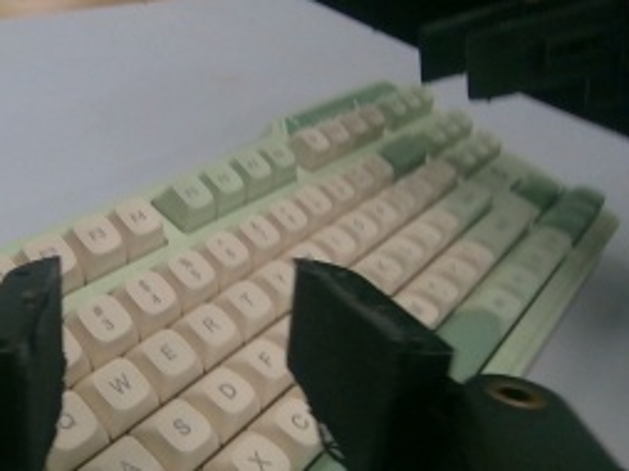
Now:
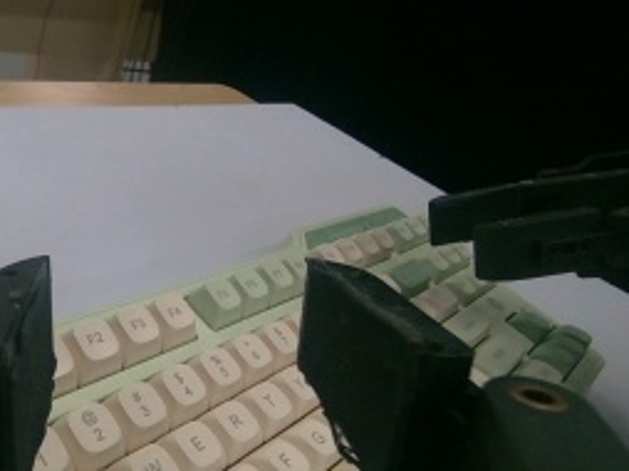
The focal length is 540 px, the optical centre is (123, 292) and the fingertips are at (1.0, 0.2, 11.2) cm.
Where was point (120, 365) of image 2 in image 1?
[81, 280]
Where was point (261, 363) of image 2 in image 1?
[237, 261]
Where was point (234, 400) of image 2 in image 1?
[208, 303]
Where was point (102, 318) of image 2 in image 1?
[57, 233]
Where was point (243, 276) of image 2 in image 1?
[215, 171]
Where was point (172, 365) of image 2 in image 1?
[137, 273]
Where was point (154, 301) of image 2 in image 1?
[115, 209]
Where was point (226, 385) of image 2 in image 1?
[199, 288]
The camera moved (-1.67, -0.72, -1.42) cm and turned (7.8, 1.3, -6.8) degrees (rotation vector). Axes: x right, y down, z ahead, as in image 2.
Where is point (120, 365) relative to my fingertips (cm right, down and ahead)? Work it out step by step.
Same point in image 1: (81, 280)
Lens distortion: small
Corrected for the turn = (81, 280) rotated by (-7.8, -1.3, 6.8) degrees = (66, 348)
Parallax in x = 66 - 120 = -54 px
Pixels from centre = 66 - 123 = -57 px
Depth = (focal length * move right - pixels from centre * move ahead) / parallax = (540 * (-1.67) - (-57) * (-1.42)) / (-54) = (-901.8 - 80.94) / (-54) = -982.74 / (-54) = 18.2 cm
Right of the camera = (x - centre x) * depth / focal length = (120 - 123) * 18.2 / 540 = -0.1 cm
Down from the camera = (y - centre y) * depth / focal length = (365 - 292) * 18.2 / 540 = 2.5 cm
Offset = (right, down, depth) - fingertips = (-0.1, 2.5, 18.2) - (1.0, 0.2, 11.2) = (-1.1, 2.3, 7.0) cm
Would the fingertips close on that exact spot? no
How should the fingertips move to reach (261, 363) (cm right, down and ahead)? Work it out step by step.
Same point in image 1: (237, 261)
Lens distortion: small
Corrected for the turn = (237, 261) rotated by (-7.8, -1.3, 6.8) degrees = (223, 347)
Parallax in x = 223 - 261 = -38 px
Pixels from centre = 223 - 123 = 100 px
Depth = (focal length * move right - pixels from centre * move ahead) / parallax = (540 * (-1.67) - 100 * (-1.42)) / (-38) = (-901.8 - (-142)) / (-38) = -759.8 / (-38) = 20.0 cm
Right of the camera = (x - centre x) * depth / focal length = (261 - 123) * 20.0 / 540 = 5.1 cm
Down from the camera = (y - centre y) * depth / focal length = (363 - 292) * 20.0 / 540 = 2.6 cm
Offset = (right, down, depth) - fingertips = (5.1, 2.6, 20.0) - (1.0, 0.2, 11.2) = (4.1, 2.4, 8.8) cm
Would the fingertips close on that exact spot? no
